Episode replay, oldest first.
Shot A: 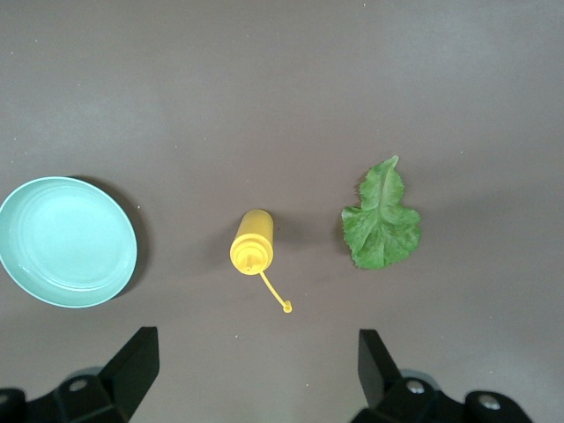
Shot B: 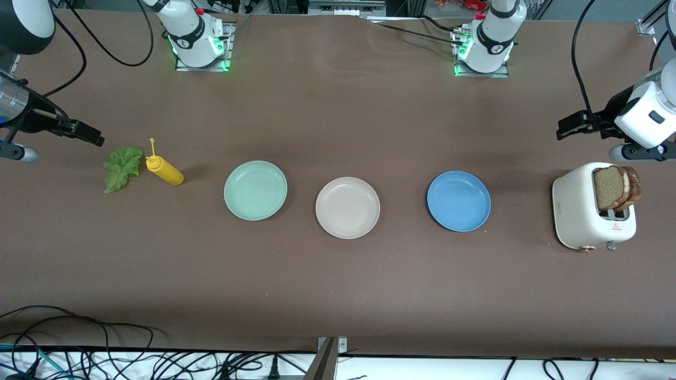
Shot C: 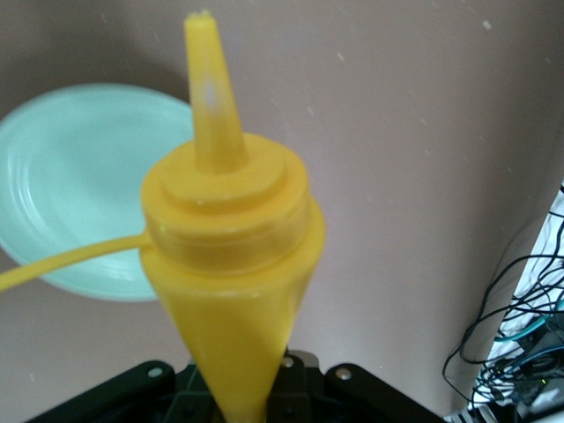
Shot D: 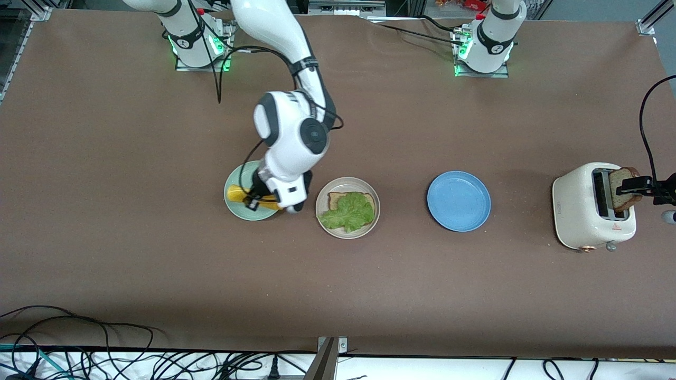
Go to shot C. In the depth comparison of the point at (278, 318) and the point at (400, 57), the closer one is the point at (278, 318).
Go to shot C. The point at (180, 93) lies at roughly 0.25 m from the camera.
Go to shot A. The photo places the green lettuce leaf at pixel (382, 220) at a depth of 0.50 m.
